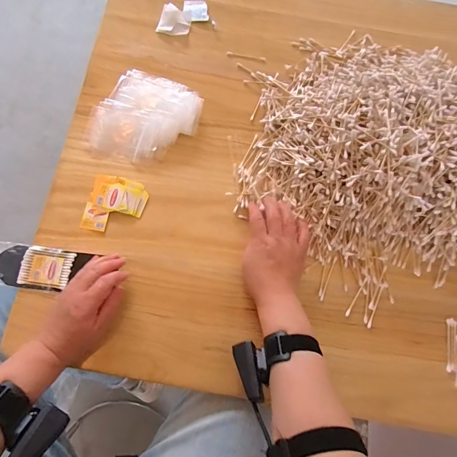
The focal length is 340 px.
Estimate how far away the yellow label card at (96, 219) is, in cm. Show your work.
Endpoints: (90, 202), (83, 229)
Physical size ~ 4.3 cm
Apparent size = sqrt((90 - 83)**2 + (229 - 202)**2) = 28 px
Depth = focal length * physical size / apparent size = 340 * 4.3 / 28 = 52.2 cm
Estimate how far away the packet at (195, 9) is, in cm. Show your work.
Endpoints: (182, 11), (207, 11)
Physical size ~ 4.8 cm
Apparent size = 207 - 182 = 25 px
Depth = focal length * physical size / apparent size = 340 * 4.8 / 25 = 65.3 cm
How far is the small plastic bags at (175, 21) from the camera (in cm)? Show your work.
Endpoints: (157, 24), (191, 24)
Physical size ~ 6.4 cm
Apparent size = 191 - 157 = 34 px
Depth = focal length * physical size / apparent size = 340 * 6.4 / 34 = 64.0 cm
